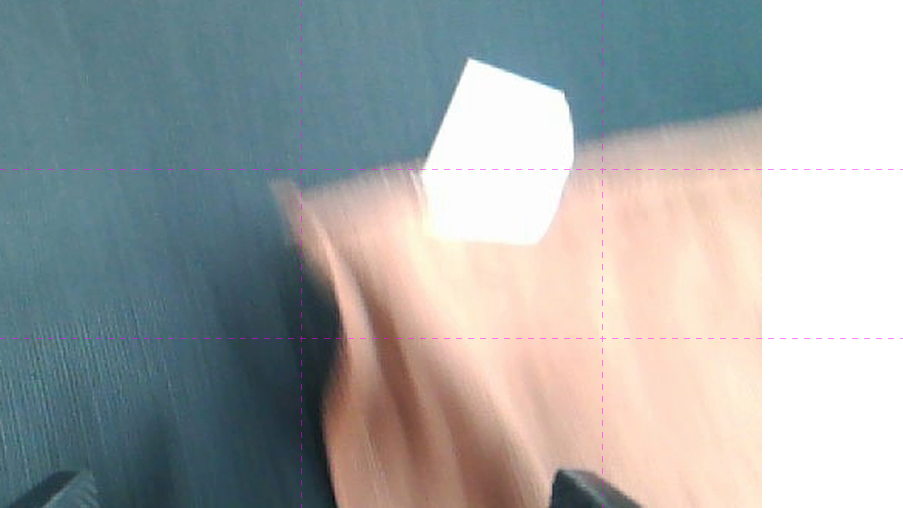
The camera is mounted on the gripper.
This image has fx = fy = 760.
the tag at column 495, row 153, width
approximately 1.6 inches
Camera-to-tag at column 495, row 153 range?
approximately 8.6 inches
